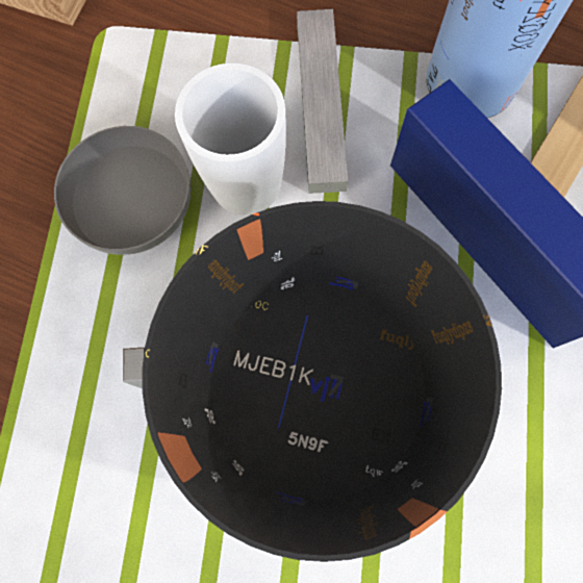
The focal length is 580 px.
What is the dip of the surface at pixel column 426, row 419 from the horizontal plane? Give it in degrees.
75
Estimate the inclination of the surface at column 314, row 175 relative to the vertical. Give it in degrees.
90
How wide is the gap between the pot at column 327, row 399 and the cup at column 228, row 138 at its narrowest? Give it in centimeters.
2.9
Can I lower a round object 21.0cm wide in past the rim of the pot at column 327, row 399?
Nope.
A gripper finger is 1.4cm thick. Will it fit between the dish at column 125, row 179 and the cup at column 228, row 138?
Nope.
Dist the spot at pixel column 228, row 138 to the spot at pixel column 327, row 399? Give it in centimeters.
14.9
